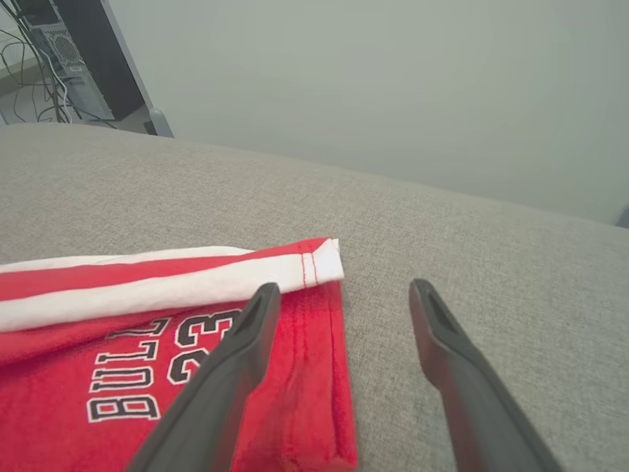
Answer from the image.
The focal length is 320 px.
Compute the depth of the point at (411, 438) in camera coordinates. 111 mm
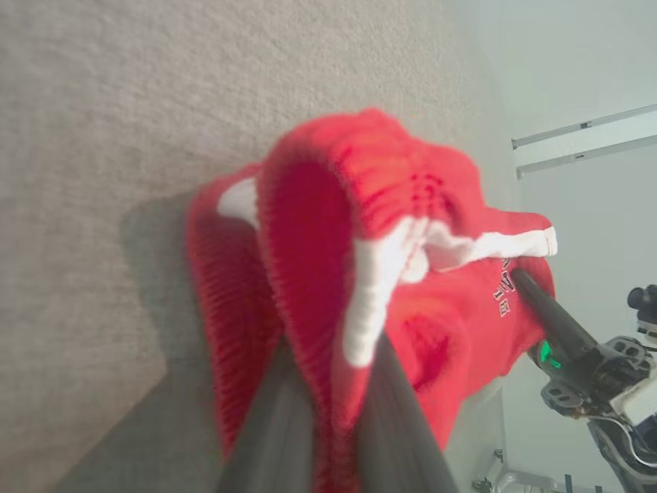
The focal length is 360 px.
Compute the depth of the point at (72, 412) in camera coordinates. 73 mm
